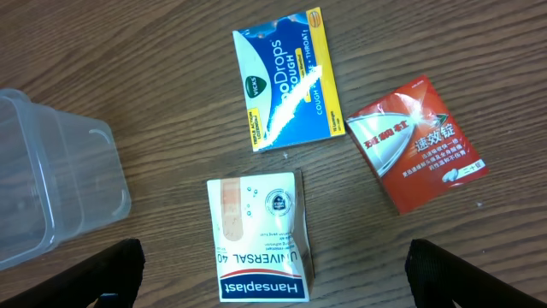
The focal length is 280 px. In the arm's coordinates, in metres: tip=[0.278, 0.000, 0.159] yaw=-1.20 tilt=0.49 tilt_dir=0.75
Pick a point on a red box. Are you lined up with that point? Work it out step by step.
Red box: pixel (418, 140)
Spot straight below the gripper: (306, 194)
Offset right in the picture ~ 0.088 m
Offset up in the picture ~ 0.047 m
Picture right, in the arm's axes = (cos(yaw), sin(yaw)) = (cos(-1.20), sin(-1.20)) = (0.362, -0.932)
Picture up, in the arm's axes = (-sin(yaw), cos(yaw)) = (0.932, 0.362)
Move = offset right * picture right + offset up * picture up = 0.088 * (0.362, -0.932) + 0.047 * (0.932, 0.362) = (0.076, -0.065) m
Target = tip + move = (0.278, 0.000) + (0.076, -0.065) = (0.354, -0.065) m
Distance to move = sqrt(0.076**2 + (-0.065)**2) = 0.100 m
Lined up (within 0.02 m)? 0.100 >= 0.02, so no
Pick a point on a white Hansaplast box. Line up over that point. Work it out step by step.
White Hansaplast box: pixel (255, 235)
Spot straight below the gripper: (306, 194)
Offset right in the picture ~ -0.038 m
Offset up in the picture ~ -0.030 m
Picture right, in the arm's axes = (cos(yaw), sin(yaw)) = (cos(-1.20), sin(-1.20)) = (0.362, -0.932)
Picture up, in the arm's axes = (-sin(yaw), cos(yaw)) = (0.932, 0.362)
Move = offset right * picture right + offset up * picture up = -0.038 * (0.362, -0.932) + (-0.030) * (0.932, 0.362) = (-0.042, 0.025) m
Target = tip + move = (0.278, 0.000) + (-0.042, 0.025) = (0.236, 0.025) m
Distance to move = sqrt((-0.042)**2 + 0.025**2) = 0.049 m
Lined up before moving (within 0.02 m)? 0.049 >= 0.02, so no
